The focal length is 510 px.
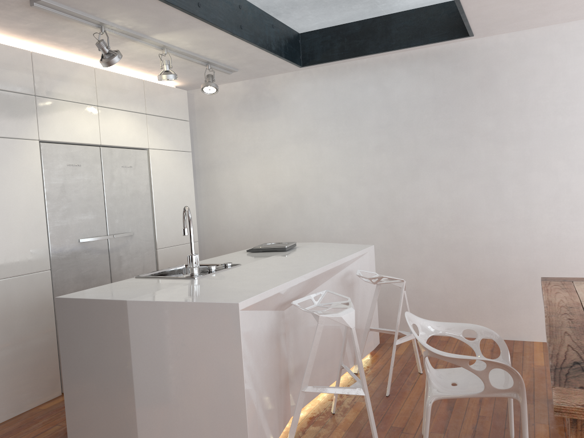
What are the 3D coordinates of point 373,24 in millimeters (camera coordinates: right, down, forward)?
(707, -1678, 4370)

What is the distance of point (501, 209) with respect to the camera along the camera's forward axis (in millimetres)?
4173

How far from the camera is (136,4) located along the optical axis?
2975 mm

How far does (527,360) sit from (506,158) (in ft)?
5.20

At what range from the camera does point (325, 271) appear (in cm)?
316

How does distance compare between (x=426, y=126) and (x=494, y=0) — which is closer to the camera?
(x=494, y=0)

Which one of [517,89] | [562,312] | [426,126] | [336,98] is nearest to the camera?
[562,312]

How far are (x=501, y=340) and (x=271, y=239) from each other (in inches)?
112

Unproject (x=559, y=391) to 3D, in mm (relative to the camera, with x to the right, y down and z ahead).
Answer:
(750, 484, 1419)

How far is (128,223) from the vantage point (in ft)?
14.1

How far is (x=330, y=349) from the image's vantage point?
3.36 m

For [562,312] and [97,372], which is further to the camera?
[97,372]

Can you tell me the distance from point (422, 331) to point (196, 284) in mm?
1188

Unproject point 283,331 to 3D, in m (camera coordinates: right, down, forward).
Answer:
(-0.05, 0.63, 2.85)

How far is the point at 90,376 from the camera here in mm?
2428

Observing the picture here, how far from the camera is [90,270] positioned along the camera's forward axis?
12.9 feet

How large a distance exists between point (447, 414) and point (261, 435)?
1.17 meters

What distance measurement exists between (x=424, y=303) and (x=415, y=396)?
139cm

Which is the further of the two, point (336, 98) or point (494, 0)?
point (336, 98)

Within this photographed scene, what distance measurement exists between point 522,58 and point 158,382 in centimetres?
361

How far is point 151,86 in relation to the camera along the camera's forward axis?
462 centimetres

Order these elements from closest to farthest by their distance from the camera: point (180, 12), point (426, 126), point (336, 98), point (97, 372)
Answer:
point (97, 372)
point (180, 12)
point (426, 126)
point (336, 98)

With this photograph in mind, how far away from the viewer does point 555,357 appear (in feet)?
5.52
